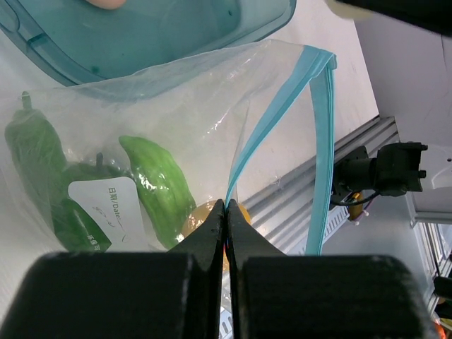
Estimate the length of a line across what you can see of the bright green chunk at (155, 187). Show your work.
Physical size ≈ 4.7 cm
Endpoints: (139, 195), (183, 175)
Apparent size = √((183 − 139)² + (195 − 175)²) = 48 px
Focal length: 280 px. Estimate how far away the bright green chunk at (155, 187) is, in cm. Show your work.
Depth = focal length × physical size / apparent size = 280 × 4.7 / 48 = 27.4 cm
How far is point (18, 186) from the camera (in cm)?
25.0
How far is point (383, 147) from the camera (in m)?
0.506
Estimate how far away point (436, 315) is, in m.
0.836
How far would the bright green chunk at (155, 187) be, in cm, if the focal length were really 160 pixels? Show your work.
Depth = focal length × physical size / apparent size = 160 × 4.7 / 48 = 15.7 cm
